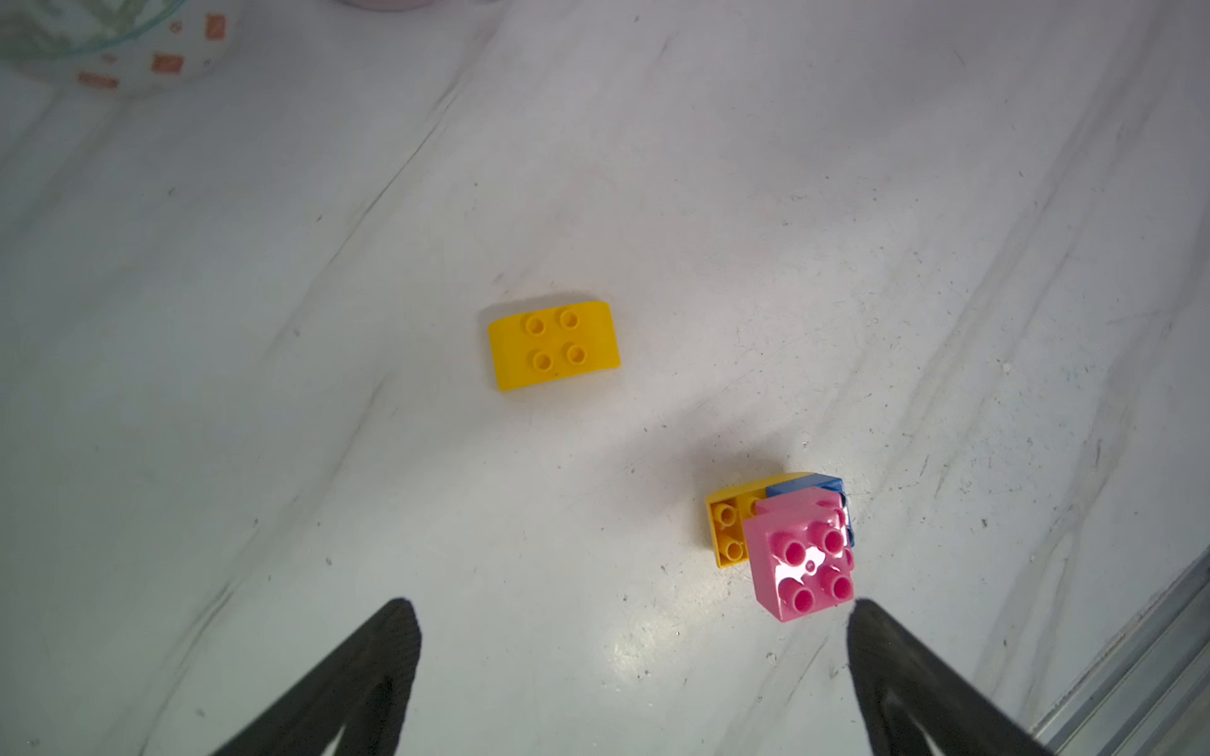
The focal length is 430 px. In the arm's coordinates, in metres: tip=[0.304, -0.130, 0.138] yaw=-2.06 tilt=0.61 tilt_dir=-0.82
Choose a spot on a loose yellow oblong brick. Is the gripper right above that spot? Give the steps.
Loose yellow oblong brick: pixel (554, 345)
Spot straight below the gripper: (572, 515)
Offset right in the image ≈ -0.010 m
Offset up in the image ≈ 0.077 m
Image right, in the arm's axes = (cos(yaw), sin(yaw)) = (cos(-2.06), sin(-2.06)) = (-0.470, -0.883)
Image up, in the arm's axes = (-sin(yaw), cos(yaw)) = (0.883, -0.470)
Move = offset right * image right + offset up * image up = -0.010 * (-0.470, -0.883) + 0.077 * (0.883, -0.470) = (0.073, -0.027) m
New position = tip + move = (0.304, -0.130) + (0.073, -0.027) = (0.377, -0.157) m
Length of the move = sqrt(0.073^2 + (-0.027)^2) = 0.078 m
Lined up (within 0.02 m)? 0.078 >= 0.02, so no
